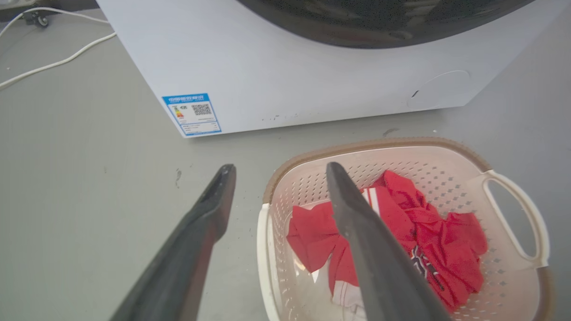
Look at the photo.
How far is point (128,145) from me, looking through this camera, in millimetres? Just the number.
499

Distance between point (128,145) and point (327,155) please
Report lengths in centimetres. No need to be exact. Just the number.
44

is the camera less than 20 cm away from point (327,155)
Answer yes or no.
no

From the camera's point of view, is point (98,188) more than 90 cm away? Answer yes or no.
no

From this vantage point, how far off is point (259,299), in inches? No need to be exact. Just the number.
15

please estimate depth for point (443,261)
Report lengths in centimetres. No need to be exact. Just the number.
29

